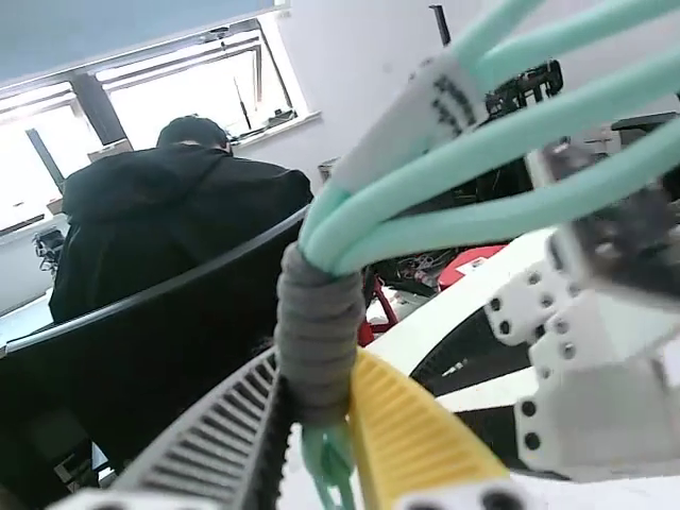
camera to point 277,375 distance pls
I need it in cm. Digits only.
11.4
camera to point 435,112 distance pls
I need it in cm. Digits only.
8.6
camera to point 352,19 distance pls
I need it in cm. Digits only.
218.6
camera to point 29,354 distance pls
I need it in cm. Digits only.
58.8
camera to point 71,81 distance pls
I need it in cm. Digits only.
173.4
camera to point 495,209 distance pls
I need it in cm. Digits only.
8.4
Estimate the distance between the camera and point 322,138. I need it in cm. Digits only.
223.8
